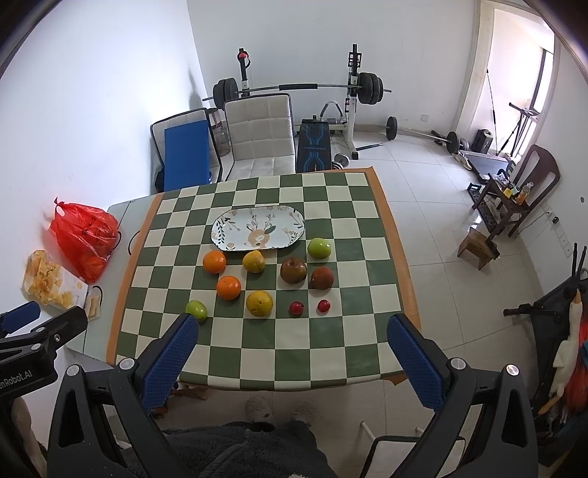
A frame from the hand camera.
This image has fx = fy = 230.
width of the fruit at <259, 302>:
2.4 inches.
